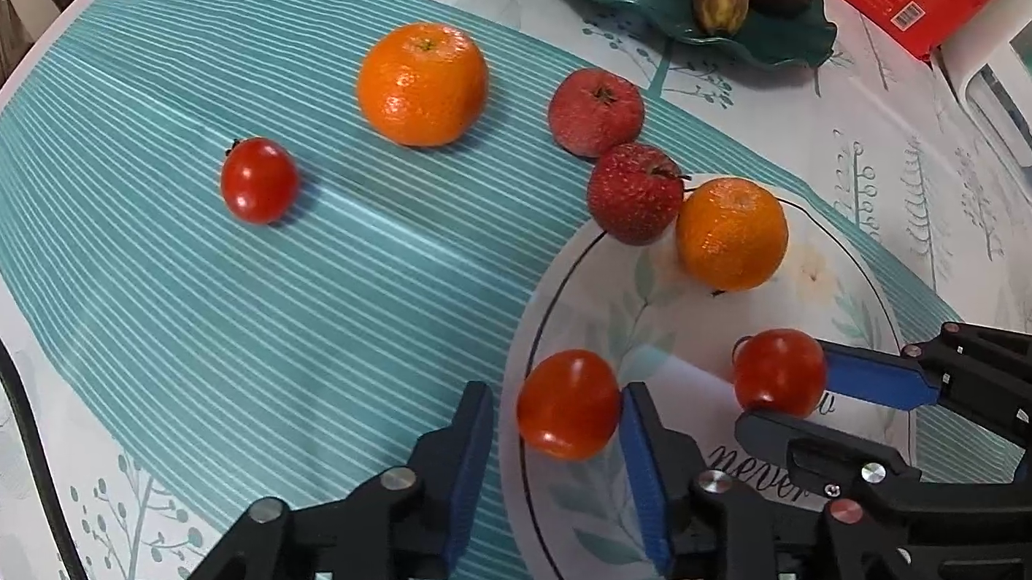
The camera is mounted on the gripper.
gripper opening for the tomato at (570, 402) - 3cm
the tomato at (570, 402) distance from lens - 11cm
distance the small orange fruit at (424, 76) to the teal-striped cloth at (286, 360) - 10cm
